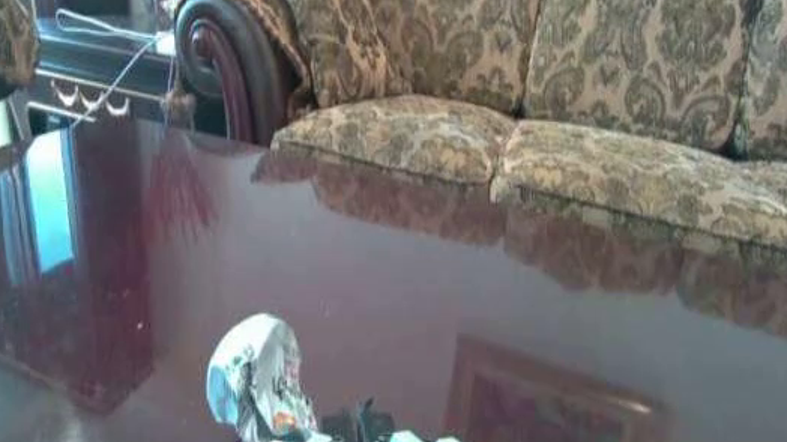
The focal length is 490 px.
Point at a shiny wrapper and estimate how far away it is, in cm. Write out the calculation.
Pixel: (253, 387)
Endpoints: (208, 395), (298, 373)
Size in the image = √((298 − 208)² + (395 − 373)²) = 93 px
Physical size ≈ 4.7 cm
Distance from the camera = focal length × physical size / size in the image = 490 × 4.7 / 93 = 24.8 cm
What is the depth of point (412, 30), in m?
1.620
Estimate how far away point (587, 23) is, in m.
1.447
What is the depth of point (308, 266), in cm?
50.3
